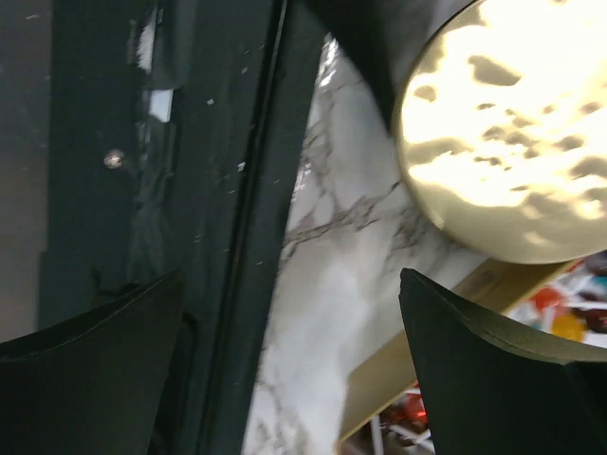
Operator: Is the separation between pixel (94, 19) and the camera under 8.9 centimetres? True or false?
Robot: False
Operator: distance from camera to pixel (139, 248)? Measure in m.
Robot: Approx. 0.221 metres
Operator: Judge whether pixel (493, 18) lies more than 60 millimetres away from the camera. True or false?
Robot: True
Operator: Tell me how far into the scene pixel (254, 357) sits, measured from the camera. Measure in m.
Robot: Approx. 0.226 metres
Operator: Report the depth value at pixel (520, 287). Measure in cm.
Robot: Approx. 13.9 centimetres
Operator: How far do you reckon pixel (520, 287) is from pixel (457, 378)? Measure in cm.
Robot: Approx. 6.6 centimetres
